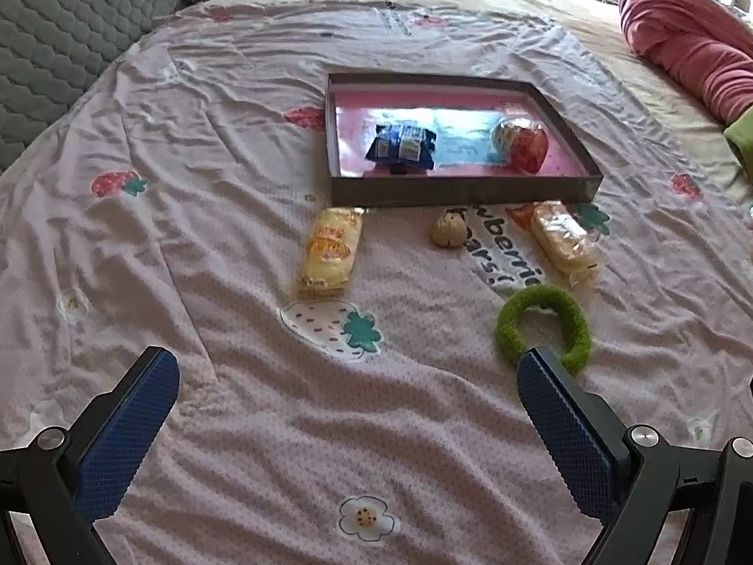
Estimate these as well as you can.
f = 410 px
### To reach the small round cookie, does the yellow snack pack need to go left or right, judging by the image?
right

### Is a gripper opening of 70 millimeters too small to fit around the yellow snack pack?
no

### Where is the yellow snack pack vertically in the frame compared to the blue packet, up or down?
down

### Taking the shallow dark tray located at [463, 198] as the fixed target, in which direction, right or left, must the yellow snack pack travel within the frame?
right

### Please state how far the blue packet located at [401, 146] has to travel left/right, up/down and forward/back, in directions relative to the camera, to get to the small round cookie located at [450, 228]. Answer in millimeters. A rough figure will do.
right by 36; down by 85; back by 59

